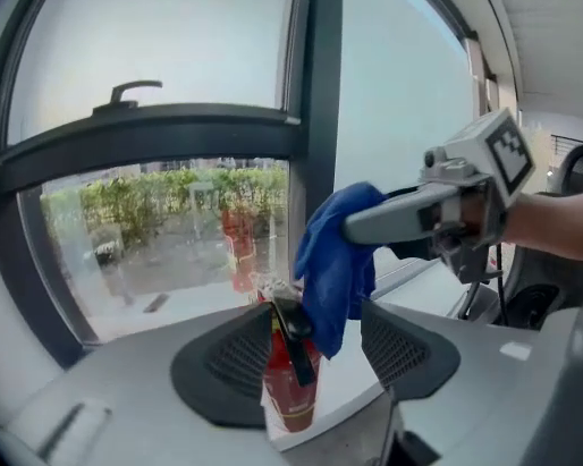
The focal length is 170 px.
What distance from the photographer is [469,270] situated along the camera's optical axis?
11.3cm

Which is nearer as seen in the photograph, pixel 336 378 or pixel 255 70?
pixel 255 70

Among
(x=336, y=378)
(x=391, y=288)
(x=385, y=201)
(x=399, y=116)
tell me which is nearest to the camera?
(x=385, y=201)

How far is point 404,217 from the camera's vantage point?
114 millimetres

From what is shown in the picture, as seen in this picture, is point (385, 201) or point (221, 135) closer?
point (385, 201)

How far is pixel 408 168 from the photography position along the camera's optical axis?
65.0 centimetres

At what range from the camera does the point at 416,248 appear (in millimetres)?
163

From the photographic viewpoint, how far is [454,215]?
0.103 m

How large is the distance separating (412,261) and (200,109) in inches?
50.51

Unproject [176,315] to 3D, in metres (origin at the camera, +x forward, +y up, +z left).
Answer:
(0.677, -0.374, 0.524)

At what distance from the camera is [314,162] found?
1.170 ft

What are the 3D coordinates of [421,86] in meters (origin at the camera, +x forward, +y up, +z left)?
(0.514, 0.709, -0.607)

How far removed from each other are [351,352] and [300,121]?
730 millimetres

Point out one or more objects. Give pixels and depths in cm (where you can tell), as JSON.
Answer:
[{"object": "cloth", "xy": [334, 256], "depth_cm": 13.6}, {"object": "fire extinguisher", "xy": [286, 382]}]

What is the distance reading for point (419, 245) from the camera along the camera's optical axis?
160mm

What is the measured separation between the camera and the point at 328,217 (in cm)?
14.0

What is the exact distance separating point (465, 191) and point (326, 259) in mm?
131

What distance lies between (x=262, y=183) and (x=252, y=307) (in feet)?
1.416
